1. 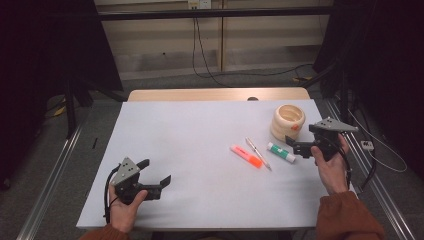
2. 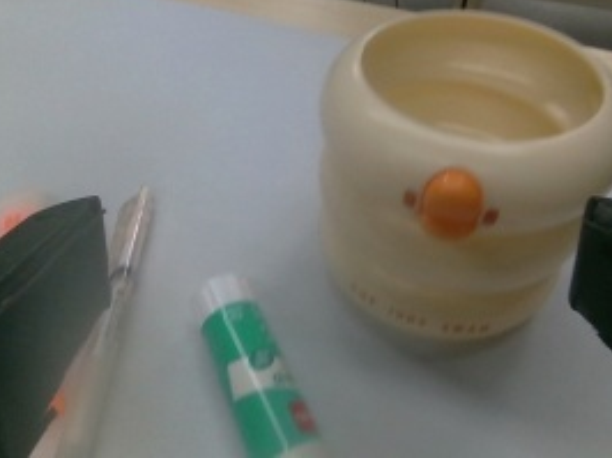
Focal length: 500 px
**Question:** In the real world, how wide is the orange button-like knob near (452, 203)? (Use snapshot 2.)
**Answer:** About 1.7 cm

